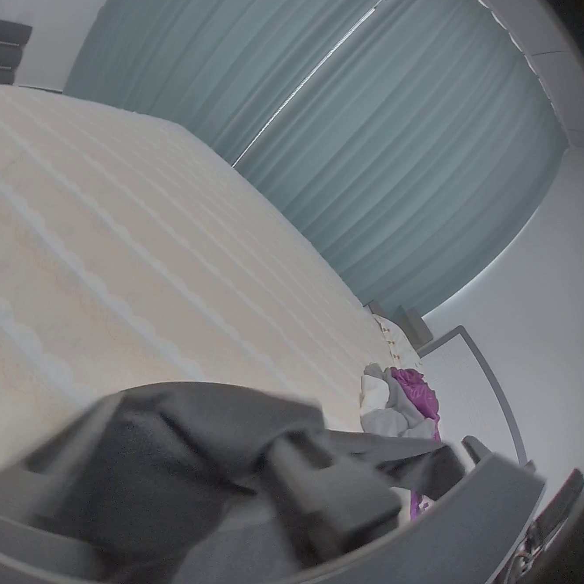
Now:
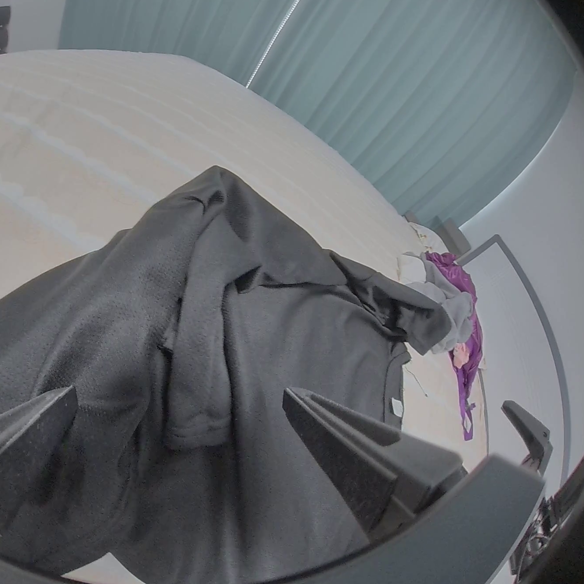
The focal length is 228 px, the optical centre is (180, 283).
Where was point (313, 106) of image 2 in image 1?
[293, 193]
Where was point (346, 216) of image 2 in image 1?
[313, 341]
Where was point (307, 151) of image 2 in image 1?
[282, 251]
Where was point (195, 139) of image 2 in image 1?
[151, 255]
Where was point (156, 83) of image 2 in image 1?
[132, 157]
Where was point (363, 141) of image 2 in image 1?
[336, 232]
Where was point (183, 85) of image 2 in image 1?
[163, 163]
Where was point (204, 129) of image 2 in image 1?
[168, 235]
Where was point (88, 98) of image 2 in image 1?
[36, 174]
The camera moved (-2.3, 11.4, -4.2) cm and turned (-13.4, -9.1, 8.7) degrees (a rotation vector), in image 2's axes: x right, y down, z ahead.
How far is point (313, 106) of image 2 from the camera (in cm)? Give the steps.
In image 1: (293, 193)
Lens distortion: too large to triangulate
Depth: about 98.4 cm
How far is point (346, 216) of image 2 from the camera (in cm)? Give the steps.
In image 1: (313, 341)
Lens distortion: too large to triangulate
Depth: about 38.4 cm
